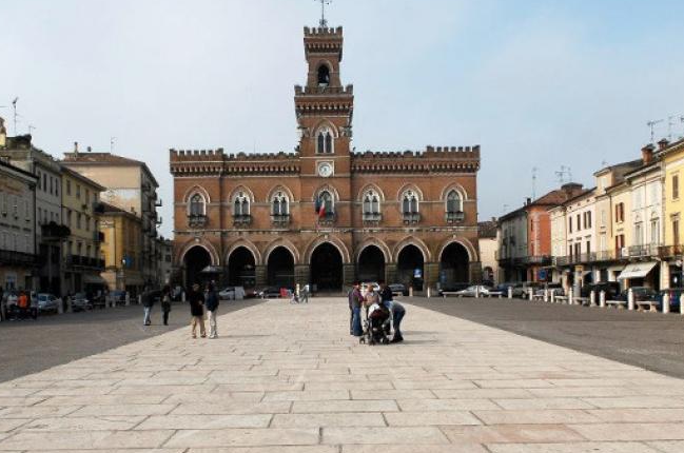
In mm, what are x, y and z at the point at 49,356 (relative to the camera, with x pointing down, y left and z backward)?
(2900, 6527, -17408)

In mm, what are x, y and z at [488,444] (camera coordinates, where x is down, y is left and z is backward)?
(2111, -1420, -7697)

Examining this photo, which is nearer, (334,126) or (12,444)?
(12,444)

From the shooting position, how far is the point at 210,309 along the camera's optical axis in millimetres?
21655

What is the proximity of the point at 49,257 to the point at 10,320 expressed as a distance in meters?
22.3

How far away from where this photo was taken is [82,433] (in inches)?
329

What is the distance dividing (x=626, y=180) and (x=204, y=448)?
180ft

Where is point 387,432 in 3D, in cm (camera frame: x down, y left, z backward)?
(216, -47, -827)

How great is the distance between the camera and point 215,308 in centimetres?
2169

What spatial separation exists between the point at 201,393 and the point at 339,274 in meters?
65.6

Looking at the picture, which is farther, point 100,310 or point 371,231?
point 371,231

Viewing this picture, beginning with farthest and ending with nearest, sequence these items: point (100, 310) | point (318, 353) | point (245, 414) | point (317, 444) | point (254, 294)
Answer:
1. point (254, 294)
2. point (100, 310)
3. point (318, 353)
4. point (245, 414)
5. point (317, 444)

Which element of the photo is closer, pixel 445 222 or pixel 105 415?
pixel 105 415

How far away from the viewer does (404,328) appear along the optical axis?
2528 centimetres

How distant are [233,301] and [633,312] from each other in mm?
31276

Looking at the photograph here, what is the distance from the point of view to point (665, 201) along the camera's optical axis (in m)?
50.8

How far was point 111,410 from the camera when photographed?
387 inches

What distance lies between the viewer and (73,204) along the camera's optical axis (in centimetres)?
6464

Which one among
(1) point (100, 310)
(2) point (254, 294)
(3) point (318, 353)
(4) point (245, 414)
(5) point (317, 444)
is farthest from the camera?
(2) point (254, 294)

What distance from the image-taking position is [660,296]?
39617 mm

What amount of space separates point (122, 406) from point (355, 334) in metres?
10.8

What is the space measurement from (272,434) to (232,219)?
66353 mm

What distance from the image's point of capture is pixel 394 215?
74.2 meters
